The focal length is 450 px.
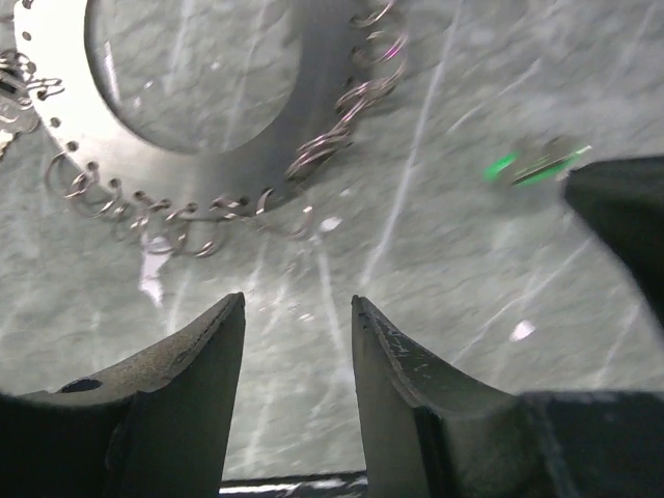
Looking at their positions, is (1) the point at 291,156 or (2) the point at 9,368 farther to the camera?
(2) the point at 9,368

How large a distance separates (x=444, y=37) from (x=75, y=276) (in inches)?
7.62

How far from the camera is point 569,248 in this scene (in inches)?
8.19

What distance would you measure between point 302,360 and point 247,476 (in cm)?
7.5

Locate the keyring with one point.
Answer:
(220,171)

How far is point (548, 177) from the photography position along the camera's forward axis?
200mm

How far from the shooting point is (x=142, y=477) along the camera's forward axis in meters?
0.06

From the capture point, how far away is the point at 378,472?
92mm

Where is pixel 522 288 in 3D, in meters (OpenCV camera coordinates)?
(0.089, 0.019, 0.212)

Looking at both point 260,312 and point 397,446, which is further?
point 260,312

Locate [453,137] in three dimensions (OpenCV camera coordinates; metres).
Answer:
(0.052, -0.048, 0.193)

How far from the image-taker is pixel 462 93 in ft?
0.62

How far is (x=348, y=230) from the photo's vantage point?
0.663 ft

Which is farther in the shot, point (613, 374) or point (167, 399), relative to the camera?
point (613, 374)

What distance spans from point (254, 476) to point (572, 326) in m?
0.18

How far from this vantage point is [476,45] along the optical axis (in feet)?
0.61

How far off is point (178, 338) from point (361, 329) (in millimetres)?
46

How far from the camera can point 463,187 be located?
0.20m
